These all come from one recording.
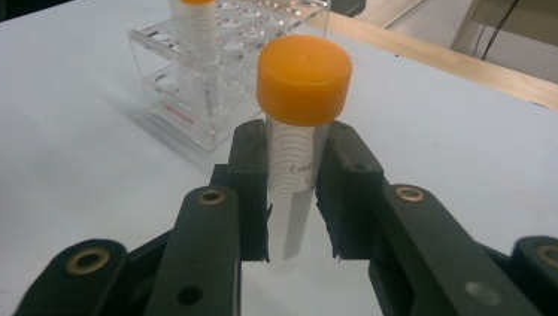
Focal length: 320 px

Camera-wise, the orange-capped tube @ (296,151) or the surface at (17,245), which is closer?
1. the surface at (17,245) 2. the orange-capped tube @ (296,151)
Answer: 2.
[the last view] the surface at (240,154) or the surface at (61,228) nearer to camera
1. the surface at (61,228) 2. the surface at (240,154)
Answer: 2.
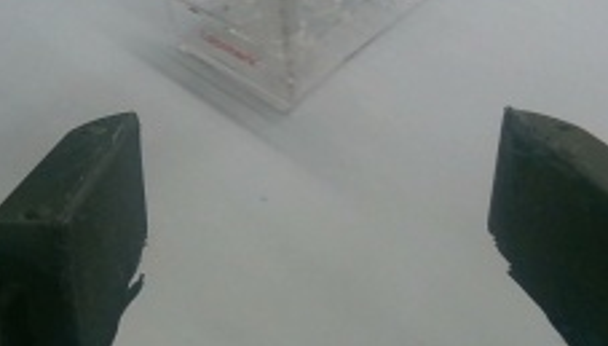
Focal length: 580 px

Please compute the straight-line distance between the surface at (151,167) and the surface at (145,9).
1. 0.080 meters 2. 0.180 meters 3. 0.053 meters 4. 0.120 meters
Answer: 4.
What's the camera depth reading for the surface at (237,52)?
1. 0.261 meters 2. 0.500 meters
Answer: 1.
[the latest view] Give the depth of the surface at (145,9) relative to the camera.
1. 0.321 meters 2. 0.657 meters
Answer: 1.
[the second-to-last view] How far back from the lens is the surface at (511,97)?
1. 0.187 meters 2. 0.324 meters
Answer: 2.
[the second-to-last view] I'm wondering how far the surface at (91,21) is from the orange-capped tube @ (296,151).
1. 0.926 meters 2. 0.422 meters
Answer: 2.
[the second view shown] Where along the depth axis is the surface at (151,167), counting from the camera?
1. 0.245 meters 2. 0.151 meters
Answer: 1.
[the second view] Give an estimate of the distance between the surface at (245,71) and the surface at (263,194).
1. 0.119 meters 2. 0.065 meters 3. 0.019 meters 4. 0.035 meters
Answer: 2.
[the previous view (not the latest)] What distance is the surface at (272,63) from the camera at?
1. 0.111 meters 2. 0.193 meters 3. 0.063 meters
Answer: 3.
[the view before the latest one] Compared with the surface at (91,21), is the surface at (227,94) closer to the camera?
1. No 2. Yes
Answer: 2.
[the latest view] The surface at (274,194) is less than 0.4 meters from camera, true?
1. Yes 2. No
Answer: 1.
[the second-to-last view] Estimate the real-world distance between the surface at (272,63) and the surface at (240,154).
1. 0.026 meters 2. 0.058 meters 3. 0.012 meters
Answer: 1.
